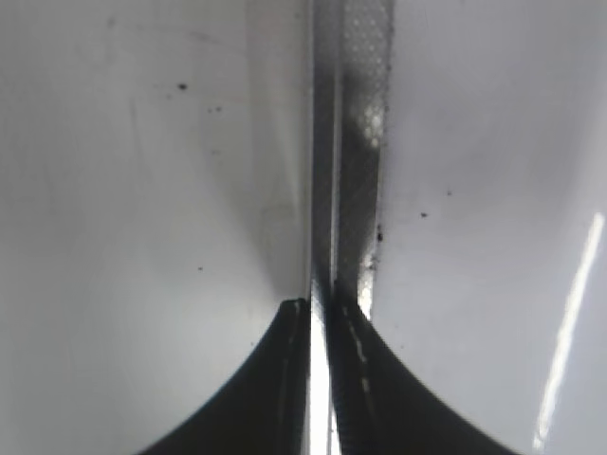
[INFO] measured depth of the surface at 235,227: 4.7 inches
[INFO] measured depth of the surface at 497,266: 4.9 inches
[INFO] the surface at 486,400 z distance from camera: 5.5 inches
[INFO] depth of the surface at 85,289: 4.9 inches
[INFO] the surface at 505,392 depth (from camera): 5.5 inches
